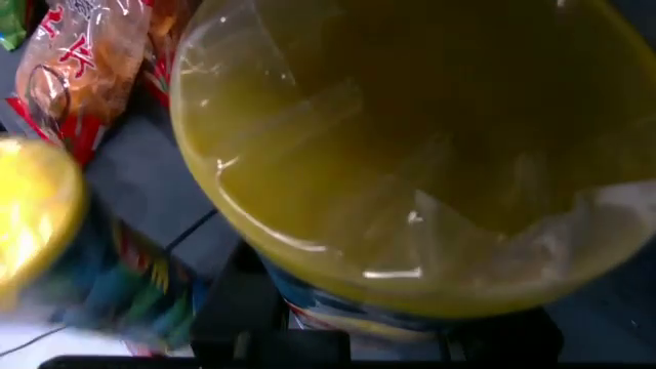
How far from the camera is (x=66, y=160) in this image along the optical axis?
0.437 ft

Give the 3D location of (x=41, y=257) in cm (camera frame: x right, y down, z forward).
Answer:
(-9.3, 2.3, 11.1)

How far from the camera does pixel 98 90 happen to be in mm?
371

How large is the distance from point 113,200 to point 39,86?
0.480ft

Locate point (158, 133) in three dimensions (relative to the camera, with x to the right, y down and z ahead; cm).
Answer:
(-20.5, -6.4, 41.3)

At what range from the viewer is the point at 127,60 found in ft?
1.202

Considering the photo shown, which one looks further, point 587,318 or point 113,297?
point 587,318

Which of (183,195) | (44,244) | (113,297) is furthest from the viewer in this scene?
(183,195)

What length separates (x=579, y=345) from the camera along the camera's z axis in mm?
283

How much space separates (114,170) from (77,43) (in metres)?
0.136

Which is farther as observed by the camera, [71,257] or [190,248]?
[190,248]

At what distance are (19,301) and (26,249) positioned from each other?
0.019m

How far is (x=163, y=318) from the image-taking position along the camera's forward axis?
0.669 feet

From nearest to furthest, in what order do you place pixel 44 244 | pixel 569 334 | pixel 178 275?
pixel 44 244
pixel 178 275
pixel 569 334

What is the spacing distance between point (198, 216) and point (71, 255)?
23.3 cm

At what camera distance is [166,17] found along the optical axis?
36.9 centimetres

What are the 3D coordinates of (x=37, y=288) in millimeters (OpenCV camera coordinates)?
(-98, 35, 115)

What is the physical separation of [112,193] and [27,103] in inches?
5.77

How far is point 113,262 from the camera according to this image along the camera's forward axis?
5.90 inches

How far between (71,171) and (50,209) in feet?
0.062

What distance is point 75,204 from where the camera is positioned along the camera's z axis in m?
0.122

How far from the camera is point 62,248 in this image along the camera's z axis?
116mm

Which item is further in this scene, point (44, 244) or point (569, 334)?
point (569, 334)
